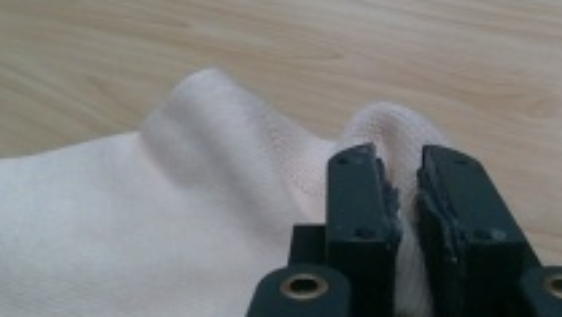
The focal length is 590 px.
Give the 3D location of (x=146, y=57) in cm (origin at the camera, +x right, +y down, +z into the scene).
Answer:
(-7.2, -5.5, 33.2)

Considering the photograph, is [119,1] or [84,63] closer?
[84,63]

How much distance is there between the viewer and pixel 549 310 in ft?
0.209

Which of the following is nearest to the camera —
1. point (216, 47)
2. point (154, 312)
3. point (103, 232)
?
point (154, 312)

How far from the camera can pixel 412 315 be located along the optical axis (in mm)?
89

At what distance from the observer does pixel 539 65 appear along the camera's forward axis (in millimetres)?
270

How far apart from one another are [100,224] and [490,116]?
17.4 cm

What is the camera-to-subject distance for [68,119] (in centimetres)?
30.7

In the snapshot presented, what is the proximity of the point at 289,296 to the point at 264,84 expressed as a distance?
0.234 meters

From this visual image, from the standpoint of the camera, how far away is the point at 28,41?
36.5cm

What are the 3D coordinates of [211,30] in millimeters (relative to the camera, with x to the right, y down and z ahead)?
(-38, -72, 339)

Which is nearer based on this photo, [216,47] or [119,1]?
[216,47]

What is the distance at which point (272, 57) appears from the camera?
0.312 m

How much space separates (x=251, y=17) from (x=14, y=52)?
0.455 ft

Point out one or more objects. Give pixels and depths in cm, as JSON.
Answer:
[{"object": "sock", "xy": [189, 245], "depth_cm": 23.5}]

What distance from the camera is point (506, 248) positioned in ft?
0.241

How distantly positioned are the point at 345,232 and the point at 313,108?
0.202 metres

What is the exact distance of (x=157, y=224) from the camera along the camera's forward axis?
0.246 meters
